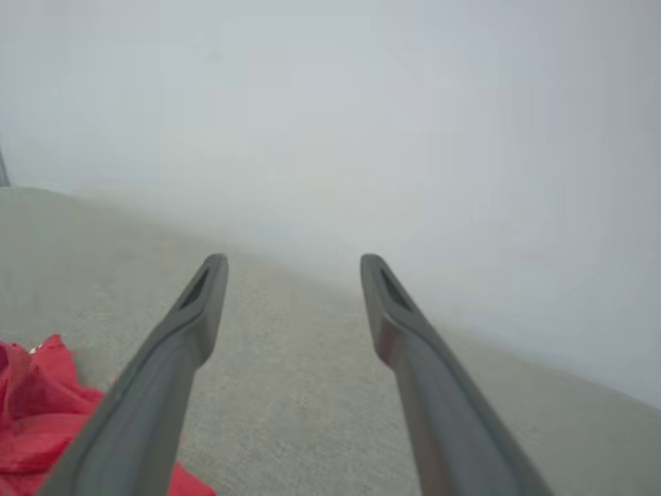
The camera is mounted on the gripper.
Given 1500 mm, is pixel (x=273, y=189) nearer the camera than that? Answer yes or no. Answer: Yes.
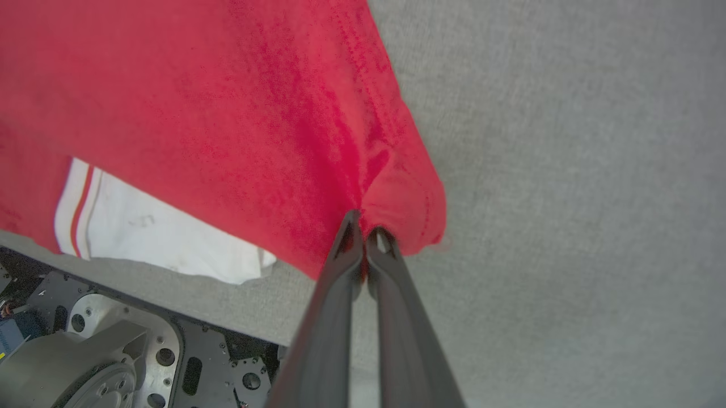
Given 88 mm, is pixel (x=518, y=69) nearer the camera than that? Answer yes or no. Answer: No.
